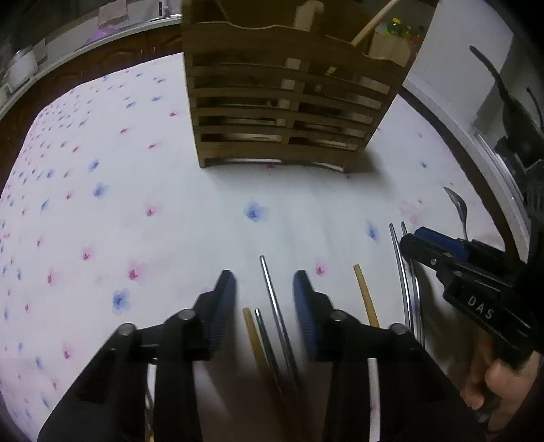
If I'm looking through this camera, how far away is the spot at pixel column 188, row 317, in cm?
7.6
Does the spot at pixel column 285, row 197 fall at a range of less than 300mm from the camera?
yes
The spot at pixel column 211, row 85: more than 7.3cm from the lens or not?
yes
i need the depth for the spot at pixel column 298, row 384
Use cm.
9.7
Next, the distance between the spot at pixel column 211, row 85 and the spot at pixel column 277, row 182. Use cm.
9.1
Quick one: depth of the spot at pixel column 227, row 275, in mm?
119
